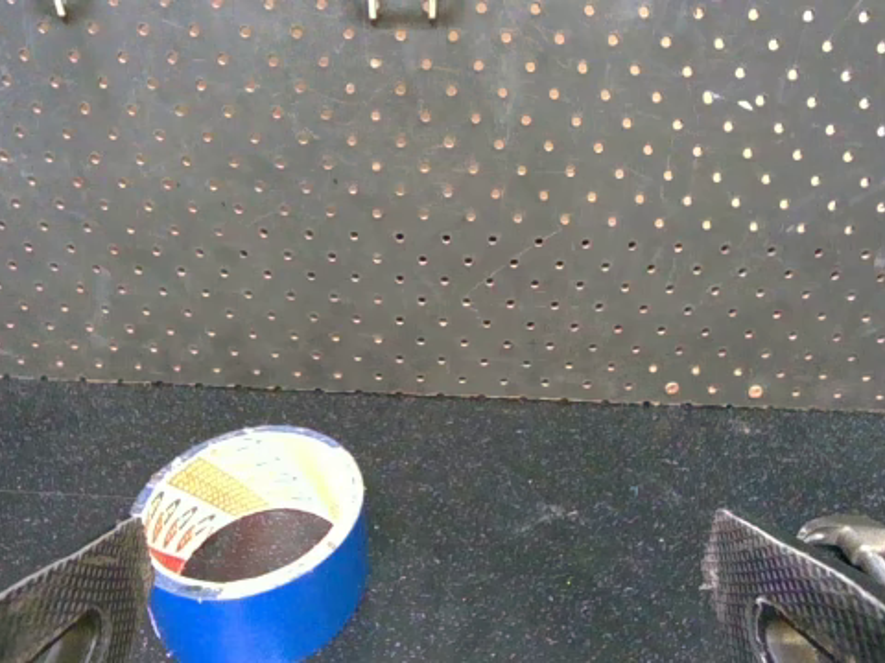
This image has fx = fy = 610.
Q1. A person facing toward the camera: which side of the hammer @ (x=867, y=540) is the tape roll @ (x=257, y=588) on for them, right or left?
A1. right

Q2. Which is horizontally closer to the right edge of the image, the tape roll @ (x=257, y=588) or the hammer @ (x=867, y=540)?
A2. the hammer

